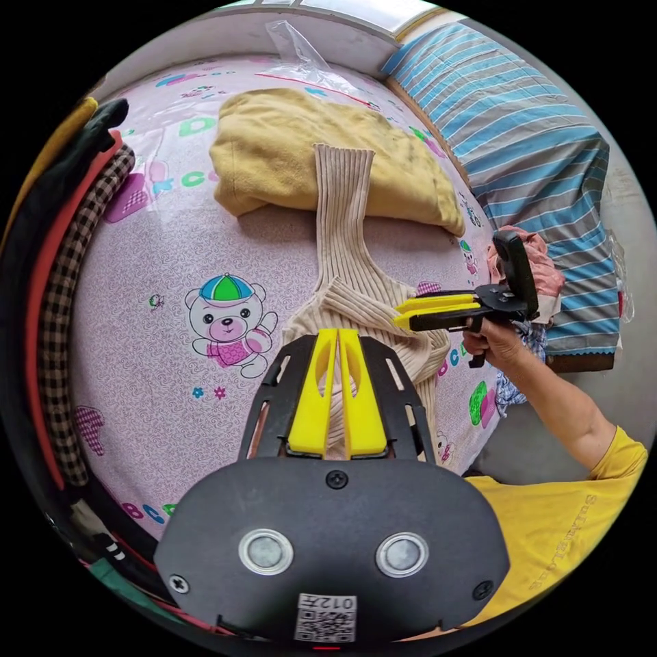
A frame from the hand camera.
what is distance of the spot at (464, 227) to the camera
45.9cm.
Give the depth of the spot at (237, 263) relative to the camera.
25.0cm.
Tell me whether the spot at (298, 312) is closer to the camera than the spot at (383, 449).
No.
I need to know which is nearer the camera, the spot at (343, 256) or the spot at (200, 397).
The spot at (200, 397).
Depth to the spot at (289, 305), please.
27.8cm.
